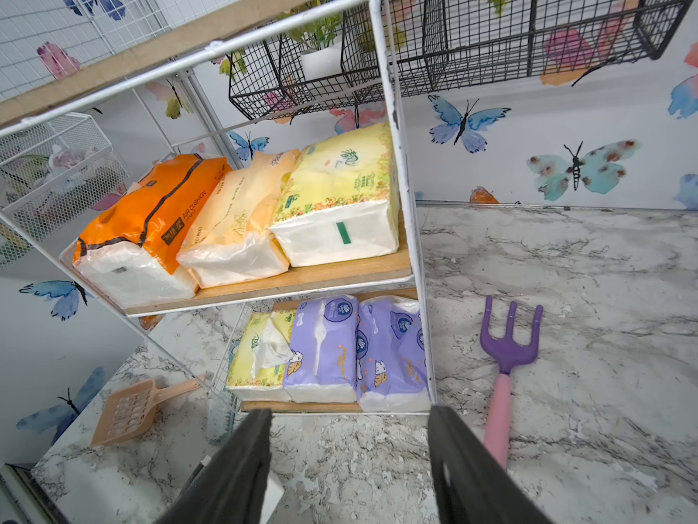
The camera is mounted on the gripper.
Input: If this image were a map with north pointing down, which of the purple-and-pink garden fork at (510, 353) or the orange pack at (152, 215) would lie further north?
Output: the purple-and-pink garden fork
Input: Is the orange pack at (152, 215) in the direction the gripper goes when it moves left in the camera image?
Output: yes
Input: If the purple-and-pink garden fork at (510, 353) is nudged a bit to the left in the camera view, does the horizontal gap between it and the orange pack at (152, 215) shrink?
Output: yes
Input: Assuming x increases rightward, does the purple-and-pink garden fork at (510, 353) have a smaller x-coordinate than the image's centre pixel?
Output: no
